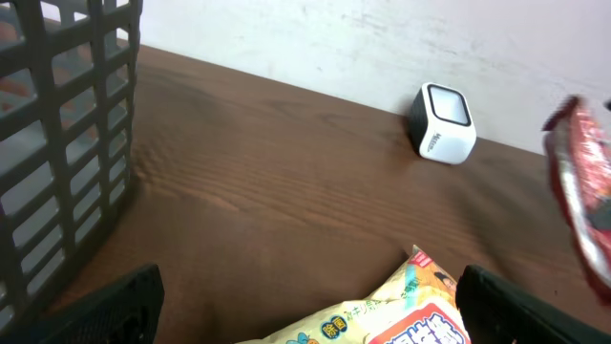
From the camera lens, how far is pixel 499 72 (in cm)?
55.1

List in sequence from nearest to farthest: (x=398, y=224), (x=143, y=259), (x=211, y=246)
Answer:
(x=143, y=259) < (x=211, y=246) < (x=398, y=224)

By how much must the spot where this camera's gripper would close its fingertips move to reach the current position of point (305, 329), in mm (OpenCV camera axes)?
(0, 62, 95)

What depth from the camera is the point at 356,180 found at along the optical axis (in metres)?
0.405

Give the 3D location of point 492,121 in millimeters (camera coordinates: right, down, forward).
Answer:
(365, -100, 609)

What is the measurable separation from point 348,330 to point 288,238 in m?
0.119

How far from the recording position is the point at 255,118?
452 mm

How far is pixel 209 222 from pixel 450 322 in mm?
216

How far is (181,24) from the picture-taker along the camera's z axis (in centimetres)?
52.1

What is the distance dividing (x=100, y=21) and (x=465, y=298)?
0.607ft

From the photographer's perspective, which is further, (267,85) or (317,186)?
(267,85)

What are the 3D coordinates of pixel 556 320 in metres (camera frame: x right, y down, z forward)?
(0.049, 0.029, 0.061)

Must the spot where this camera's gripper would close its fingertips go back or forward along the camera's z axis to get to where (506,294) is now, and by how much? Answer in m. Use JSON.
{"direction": "back", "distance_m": 0.023}

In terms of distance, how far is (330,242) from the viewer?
31.1 cm

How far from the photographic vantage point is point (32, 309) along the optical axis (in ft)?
0.585

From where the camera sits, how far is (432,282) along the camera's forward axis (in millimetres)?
247

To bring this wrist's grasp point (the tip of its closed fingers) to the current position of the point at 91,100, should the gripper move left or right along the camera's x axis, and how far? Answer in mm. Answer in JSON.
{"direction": "left", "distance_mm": 114}

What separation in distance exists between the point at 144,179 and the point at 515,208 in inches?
19.65

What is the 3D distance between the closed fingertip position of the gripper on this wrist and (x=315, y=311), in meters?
0.174

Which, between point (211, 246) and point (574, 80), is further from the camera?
point (574, 80)

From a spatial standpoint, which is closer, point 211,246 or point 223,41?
point 211,246

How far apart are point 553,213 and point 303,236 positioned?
1.392 ft

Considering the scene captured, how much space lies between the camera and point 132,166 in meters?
0.312

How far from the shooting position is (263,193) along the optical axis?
0.337 metres

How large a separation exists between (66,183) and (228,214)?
154mm

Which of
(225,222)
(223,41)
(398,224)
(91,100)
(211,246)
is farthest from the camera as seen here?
(223,41)

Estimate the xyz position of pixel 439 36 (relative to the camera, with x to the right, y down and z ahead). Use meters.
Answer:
(0.223, -0.229, 0.520)
